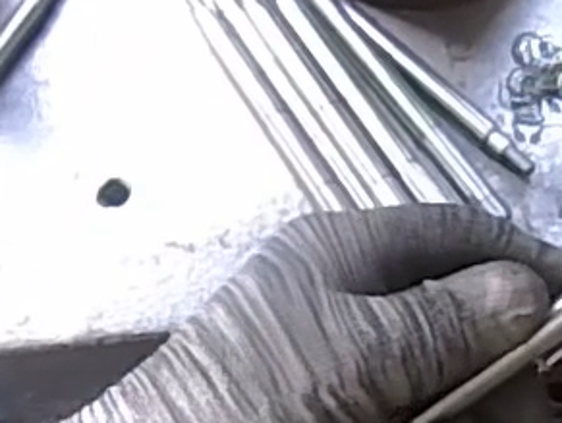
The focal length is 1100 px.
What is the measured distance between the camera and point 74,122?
48.1cm

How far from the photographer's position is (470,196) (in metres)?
0.438

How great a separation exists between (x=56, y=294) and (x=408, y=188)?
0.478 feet

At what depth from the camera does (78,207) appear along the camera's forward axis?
1.513 ft

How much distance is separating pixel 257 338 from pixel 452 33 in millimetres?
249

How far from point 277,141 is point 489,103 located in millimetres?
91

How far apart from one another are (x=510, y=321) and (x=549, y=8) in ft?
0.768

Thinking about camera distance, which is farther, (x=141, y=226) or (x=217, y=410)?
(x=141, y=226)

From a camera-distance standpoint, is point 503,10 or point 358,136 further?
point 503,10

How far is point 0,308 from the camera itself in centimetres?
44.3

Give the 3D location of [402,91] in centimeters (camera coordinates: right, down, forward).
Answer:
(5.1, -5.0, 45.8)

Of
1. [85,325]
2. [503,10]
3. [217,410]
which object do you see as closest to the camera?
[217,410]

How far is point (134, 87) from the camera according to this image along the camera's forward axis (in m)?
0.484

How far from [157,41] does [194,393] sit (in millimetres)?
245

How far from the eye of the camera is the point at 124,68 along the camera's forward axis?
489 millimetres

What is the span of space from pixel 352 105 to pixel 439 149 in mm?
40

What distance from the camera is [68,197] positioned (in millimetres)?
465

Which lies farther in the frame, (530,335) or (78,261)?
(78,261)

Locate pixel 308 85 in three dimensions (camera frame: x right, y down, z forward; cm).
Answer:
(1.1, -5.2, 45.9)

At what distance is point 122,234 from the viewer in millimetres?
453

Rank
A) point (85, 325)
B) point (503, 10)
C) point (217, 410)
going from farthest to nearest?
point (503, 10) > point (85, 325) > point (217, 410)

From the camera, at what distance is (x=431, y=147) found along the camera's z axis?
44.5 centimetres

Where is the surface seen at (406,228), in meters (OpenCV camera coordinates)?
(0.036, 0.005, 0.311)
